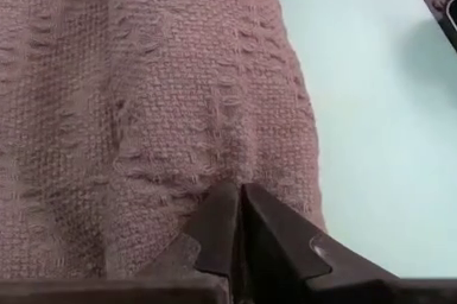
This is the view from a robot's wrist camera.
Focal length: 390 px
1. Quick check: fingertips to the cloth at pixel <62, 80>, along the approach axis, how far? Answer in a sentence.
Counting only the direction the gripper points, the cloth at pixel <62, 80> is ahead of the jaw tips by 1.7 inches.
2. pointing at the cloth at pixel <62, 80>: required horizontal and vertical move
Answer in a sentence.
Depth aside, aligning with the cloth at pixel <62, 80> needs a move of 2.5 inches to the left and 1.0 inches up.
